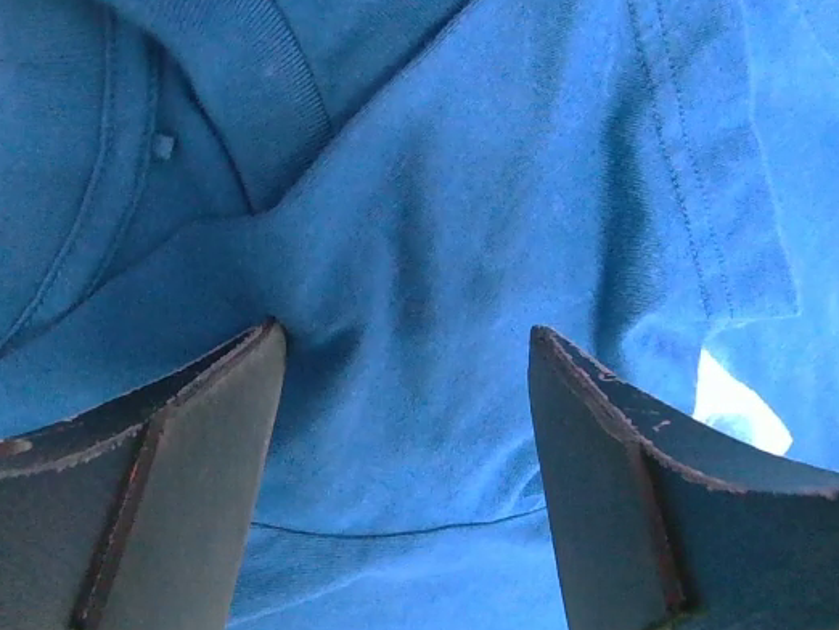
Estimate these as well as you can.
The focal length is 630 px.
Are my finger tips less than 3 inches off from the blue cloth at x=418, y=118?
yes
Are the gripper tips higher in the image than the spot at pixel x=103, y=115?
no
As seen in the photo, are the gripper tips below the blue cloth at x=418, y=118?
yes
